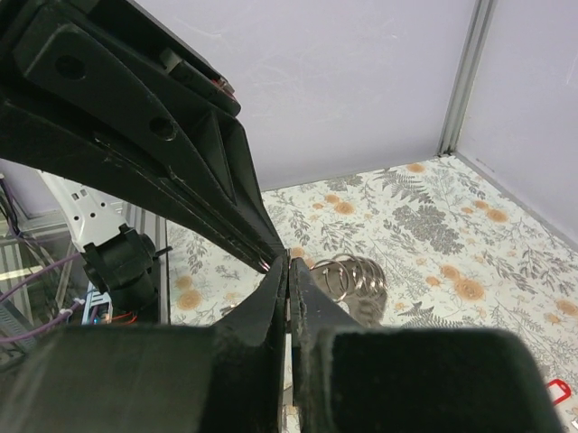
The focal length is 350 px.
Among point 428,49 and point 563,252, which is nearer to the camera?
point 563,252

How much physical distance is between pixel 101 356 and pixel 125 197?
121mm

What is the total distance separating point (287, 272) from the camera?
0.13 meters

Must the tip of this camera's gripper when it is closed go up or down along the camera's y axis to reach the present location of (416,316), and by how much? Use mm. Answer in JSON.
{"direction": "down", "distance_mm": 126}

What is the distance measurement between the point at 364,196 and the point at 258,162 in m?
0.26

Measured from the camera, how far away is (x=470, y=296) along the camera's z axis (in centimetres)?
55.7

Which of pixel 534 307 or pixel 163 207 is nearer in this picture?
pixel 163 207

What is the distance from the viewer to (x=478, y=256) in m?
0.62

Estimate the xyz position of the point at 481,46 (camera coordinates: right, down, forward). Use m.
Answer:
(0.414, -0.380, 0.762)

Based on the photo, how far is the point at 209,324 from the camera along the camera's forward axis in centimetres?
53.4

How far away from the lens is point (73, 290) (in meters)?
0.60

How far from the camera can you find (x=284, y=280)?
11.7 cm

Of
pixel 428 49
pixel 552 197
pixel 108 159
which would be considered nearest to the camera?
pixel 108 159

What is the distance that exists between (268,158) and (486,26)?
0.54 meters

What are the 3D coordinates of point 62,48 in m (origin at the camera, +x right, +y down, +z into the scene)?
(-0.066, -0.050, 0.100)

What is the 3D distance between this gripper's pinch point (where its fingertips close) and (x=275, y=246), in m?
0.02

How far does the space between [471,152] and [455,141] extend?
0.06 m

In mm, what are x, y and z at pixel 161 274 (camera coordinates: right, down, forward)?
(-226, 93, 608)

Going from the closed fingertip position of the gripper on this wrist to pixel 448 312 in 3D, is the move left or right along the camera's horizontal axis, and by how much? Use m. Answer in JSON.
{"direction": "right", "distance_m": 0.239}

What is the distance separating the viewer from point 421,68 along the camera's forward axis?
2.582ft

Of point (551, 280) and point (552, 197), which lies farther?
point (552, 197)

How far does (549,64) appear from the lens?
2.077 feet

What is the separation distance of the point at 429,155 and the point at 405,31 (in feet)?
1.13

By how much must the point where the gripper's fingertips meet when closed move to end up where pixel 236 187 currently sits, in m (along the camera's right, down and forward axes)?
(-0.026, -0.035, 0.021)

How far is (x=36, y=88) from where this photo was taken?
0.371ft

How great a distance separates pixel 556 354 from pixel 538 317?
5.9cm

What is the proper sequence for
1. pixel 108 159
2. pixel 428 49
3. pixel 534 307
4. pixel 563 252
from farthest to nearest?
pixel 428 49, pixel 563 252, pixel 534 307, pixel 108 159
